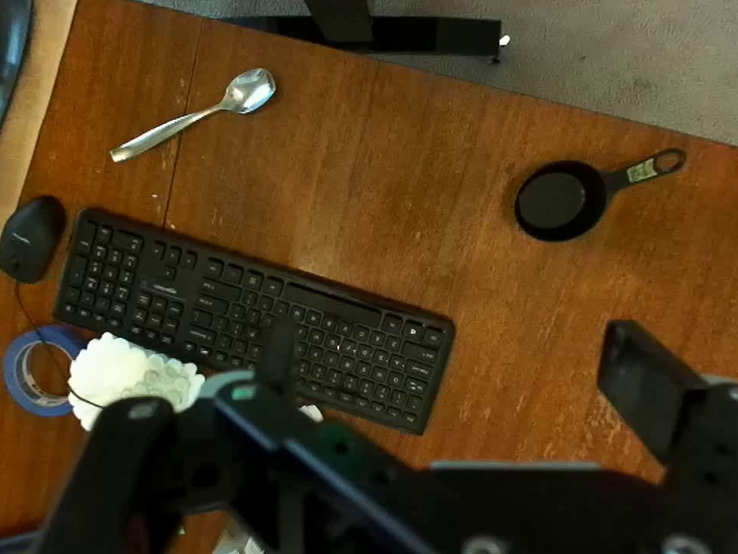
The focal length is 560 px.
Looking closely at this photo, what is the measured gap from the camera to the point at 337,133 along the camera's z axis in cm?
61.5

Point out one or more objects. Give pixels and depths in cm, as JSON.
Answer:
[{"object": "spoon", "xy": [190, 115], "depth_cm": 61.5}, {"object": "keyboard", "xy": [247, 312], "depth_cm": 63.6}, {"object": "mouse", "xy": [31, 238], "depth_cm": 62.2}]

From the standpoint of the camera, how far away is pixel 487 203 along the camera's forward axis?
0.620m

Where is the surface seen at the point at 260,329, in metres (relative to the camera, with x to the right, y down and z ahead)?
(-0.125, 0.060, 0.638)

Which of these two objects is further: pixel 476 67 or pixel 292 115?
pixel 476 67

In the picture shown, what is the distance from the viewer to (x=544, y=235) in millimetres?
610

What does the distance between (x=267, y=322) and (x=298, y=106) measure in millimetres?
241

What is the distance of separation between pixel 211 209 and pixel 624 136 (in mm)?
451

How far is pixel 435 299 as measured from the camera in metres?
0.640

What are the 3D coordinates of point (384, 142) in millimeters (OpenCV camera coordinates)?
(17, -146, 615)

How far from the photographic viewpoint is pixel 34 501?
707mm

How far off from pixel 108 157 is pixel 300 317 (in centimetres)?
28.6

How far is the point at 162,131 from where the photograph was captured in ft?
2.028

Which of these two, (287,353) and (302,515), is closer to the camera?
(302,515)

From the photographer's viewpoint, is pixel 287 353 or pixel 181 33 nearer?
pixel 287 353

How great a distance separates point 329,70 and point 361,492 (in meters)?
0.583

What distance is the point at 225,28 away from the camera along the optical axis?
0.602 metres

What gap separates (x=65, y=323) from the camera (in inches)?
26.00
